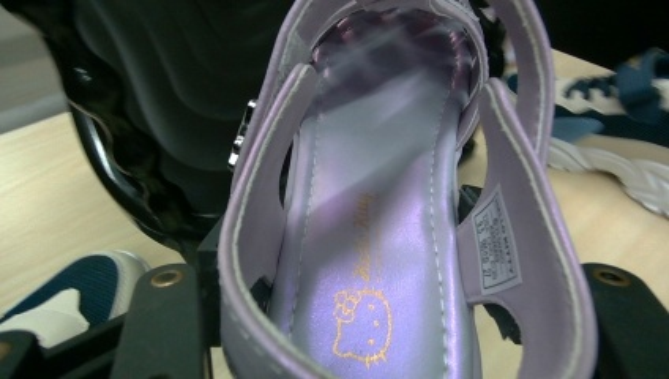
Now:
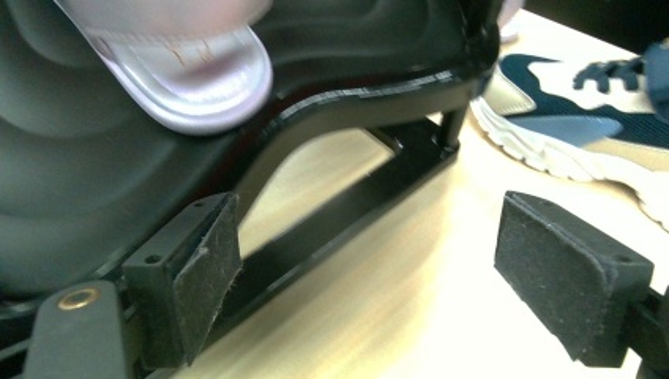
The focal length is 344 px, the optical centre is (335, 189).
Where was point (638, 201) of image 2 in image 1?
[621, 185]
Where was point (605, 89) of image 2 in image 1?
[588, 97]
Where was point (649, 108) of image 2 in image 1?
[622, 110]
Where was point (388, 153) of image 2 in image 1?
hidden
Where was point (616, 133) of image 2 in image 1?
[599, 130]
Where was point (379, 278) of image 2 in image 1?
hidden
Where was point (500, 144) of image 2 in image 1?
hidden
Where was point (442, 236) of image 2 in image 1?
hidden
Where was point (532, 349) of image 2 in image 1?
hidden
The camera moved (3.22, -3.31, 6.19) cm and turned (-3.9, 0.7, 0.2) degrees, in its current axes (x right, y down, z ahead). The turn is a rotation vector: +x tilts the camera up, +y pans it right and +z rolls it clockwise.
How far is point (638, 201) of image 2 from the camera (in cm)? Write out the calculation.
Match in image 1: (621, 185)
Lens distortion: small
Corrected for the turn = (621, 185) rotated by (3.9, -0.7, -0.2) degrees = (615, 161)
Shift in y = 161 - 201 = -40 px
Pixels from centre = 161 - 189 = -28 px
Depth = (focal length × move down - pixels from centre × move ahead) / shift = (344 × (-3.31) - (-28) × 6.19) / (-40) = (-1138.64 - (-173.32)) / (-40) = -965.32 / (-40) = 24.1 cm
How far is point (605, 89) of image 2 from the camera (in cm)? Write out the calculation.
Match in image 1: (588, 97)
Lens distortion: small
Corrected for the turn = (588, 97) rotated by (3.9, -0.7, -0.2) degrees = (586, 71)
Shift in x = 586 - 605 = -19 px
Pixels from centre = 586 - 335 = 251 px
Depth = (focal length × move right - pixels from centre × move ahead) / shift = (344 × 3.22 - 251 × 6.19) / (-19) = (1107.68 - 1553.69) / (-19) = -446.01 / (-19) = 23.5 cm
